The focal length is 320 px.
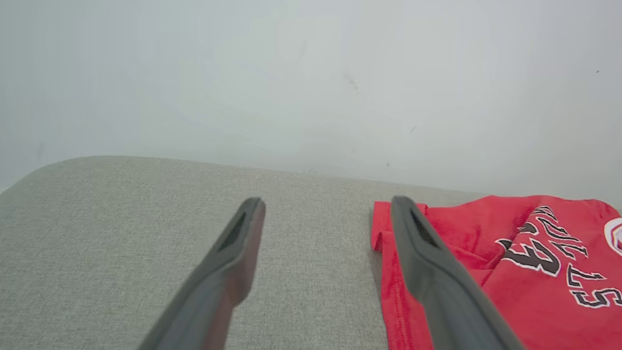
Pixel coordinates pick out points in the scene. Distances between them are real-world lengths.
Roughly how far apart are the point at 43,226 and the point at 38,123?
1.498ft

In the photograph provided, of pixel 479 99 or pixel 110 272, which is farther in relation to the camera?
pixel 479 99

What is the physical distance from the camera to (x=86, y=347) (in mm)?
203

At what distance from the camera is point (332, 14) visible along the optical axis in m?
0.557

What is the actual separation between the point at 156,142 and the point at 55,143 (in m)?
0.200

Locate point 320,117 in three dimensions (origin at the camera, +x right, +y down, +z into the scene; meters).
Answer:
(0.020, -0.119, 0.659)

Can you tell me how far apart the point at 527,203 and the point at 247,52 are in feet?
1.668

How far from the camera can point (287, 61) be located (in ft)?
1.949

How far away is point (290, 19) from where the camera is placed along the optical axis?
55.7 centimetres

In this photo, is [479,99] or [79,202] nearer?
[79,202]

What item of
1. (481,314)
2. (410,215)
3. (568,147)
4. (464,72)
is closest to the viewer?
(481,314)

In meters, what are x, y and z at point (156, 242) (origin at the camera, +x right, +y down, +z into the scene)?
(-0.135, 0.059, 0.286)

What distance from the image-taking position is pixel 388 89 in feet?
2.101

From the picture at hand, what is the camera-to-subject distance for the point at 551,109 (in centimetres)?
69.7

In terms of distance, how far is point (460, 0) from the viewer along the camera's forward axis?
56.3 centimetres

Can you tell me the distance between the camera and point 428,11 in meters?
0.568

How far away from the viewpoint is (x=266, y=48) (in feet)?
1.898

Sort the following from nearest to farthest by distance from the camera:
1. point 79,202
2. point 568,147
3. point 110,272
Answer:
point 110,272, point 79,202, point 568,147

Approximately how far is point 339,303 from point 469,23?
584 millimetres

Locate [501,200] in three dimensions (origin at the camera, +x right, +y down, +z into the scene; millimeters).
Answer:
(238, 33, 394)

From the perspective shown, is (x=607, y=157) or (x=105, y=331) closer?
(x=105, y=331)

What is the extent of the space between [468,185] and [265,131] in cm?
51.8

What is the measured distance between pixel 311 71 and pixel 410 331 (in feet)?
1.612
